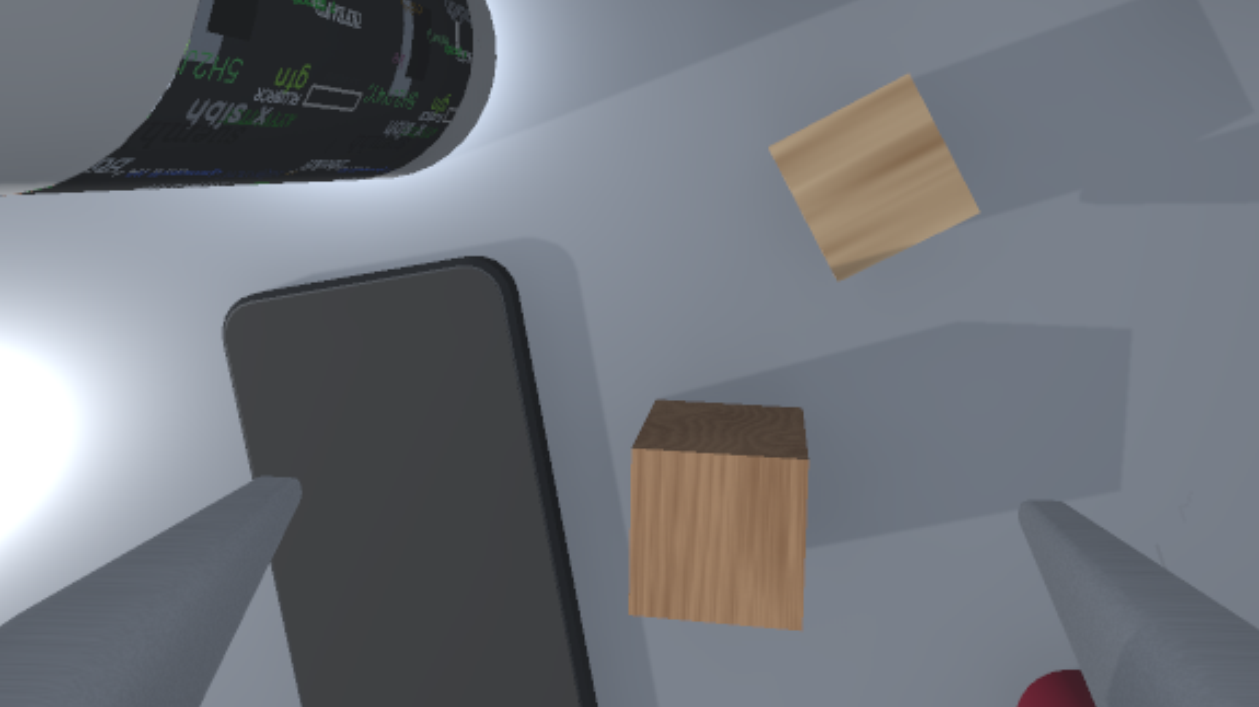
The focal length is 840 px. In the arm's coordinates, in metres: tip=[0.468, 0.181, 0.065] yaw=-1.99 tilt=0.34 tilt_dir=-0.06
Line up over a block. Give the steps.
Block: at (719, 515)
Where the gripper would land: (695, 390)
Error right in the image: about 0.007 m
Error up in the image: about -0.014 m
Image right, in the arm's axes = (cos(yaw), sin(yaw)) = (cos(-1.99), sin(-1.99)) = (-0.407, -0.913)
Image up, in the arm's axes = (-sin(yaw), cos(yaw)) = (0.913, -0.407)
Move = error right * image right + error up * image up = 0.007 * (-0.407, -0.913) + (-0.014) * (0.913, -0.407) = (-0.016, -0.001) m
Target = tip + move = (0.468, 0.181) + (-0.016, -0.001) = (0.452, 0.180) m
Length of the move = sqrt((-0.016)^2 + (-0.001)^2) = 0.016 m
Already lined up (within 0.02 m)? 0.016 < 0.02, so yes
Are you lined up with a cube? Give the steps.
Cube: at (874, 178)
Where the gripper would land: (695, 390)
Error right in the image: about 0.033 m
Error up in the image: about 0.049 m
Image right, in the arm's axes = (cos(yaw), sin(yaw)) = (cos(-1.99), sin(-1.99)) = (-0.407, -0.913)
Image up, in the arm's axes = (-sin(yaw), cos(yaw)) = (0.913, -0.407)
Move = error right * image right + error up * image up = 0.033 * (-0.407, -0.913) + 0.049 * (0.913, -0.407) = (0.031, -0.050) m
Target = tip + move = (0.468, 0.181) + (0.031, -0.050) = (0.499, 0.131) m
Length of the move = sqrt(0.031^2 + (-0.050)^2) = 0.059 m
Lined up (within 0.02 m)? 0.059 >= 0.02, so no
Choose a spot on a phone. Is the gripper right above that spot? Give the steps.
Phone: at (417, 517)
Where the gripper would land: (695, 390)
Error right in the image: about -0.063 m
Error up in the image: about -0.031 m
Image right, in the arm's axes = (cos(yaw), sin(yaw)) = (cos(-1.99), sin(-1.99)) = (-0.407, -0.913)
Image up, in the arm's axes = (-sin(yaw), cos(yaw)) = (0.913, -0.407)
Move = error right * image right + error up * image up = -0.063 * (-0.407, -0.913) + (-0.031) * (0.913, -0.407) = (-0.003, 0.070) m
Target = tip + move = (0.468, 0.181) + (-0.003, 0.070) = (0.465, 0.251) m
Length of the move = sqrt((-0.003)^2 + 0.070^2) = 0.070 m
Lined up (within 0.02 m)? 0.070 >= 0.02, so no
